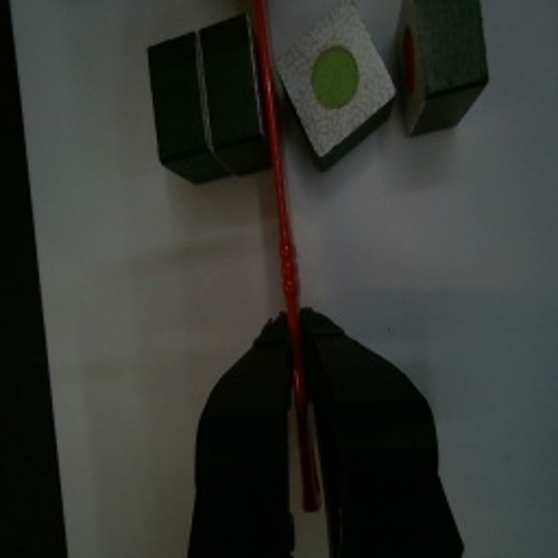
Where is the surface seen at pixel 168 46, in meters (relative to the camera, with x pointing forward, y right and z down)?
(0.121, -0.040, -0.062)

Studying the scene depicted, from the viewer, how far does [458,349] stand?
145 millimetres

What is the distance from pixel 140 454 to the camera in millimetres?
175

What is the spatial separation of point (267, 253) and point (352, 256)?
0.127 feet

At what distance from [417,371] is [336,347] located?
0.067 metres

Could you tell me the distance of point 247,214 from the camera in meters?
0.161

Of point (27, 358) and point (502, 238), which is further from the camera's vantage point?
point (27, 358)

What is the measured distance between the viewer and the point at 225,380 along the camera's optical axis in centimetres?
8.6

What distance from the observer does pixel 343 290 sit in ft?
0.502

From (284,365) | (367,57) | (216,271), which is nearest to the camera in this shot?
(284,365)

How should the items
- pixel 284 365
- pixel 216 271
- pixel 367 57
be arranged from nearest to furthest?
pixel 284 365
pixel 367 57
pixel 216 271

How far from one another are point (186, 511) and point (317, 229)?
122mm

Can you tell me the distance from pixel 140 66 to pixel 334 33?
10.5 cm

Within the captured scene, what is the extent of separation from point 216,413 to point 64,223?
15.6 centimetres

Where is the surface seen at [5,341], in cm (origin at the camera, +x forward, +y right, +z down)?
(19.1, -15.6, 2.6)

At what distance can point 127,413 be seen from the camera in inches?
6.94

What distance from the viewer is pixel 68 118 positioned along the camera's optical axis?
18.2cm

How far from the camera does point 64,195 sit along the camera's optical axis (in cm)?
18.3

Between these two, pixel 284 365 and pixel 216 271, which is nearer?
pixel 284 365

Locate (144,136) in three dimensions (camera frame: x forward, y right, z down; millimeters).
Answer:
(174, -70, -55)

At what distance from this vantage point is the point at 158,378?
0.566ft

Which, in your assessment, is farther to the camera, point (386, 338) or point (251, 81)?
point (386, 338)

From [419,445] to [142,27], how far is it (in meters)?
0.187
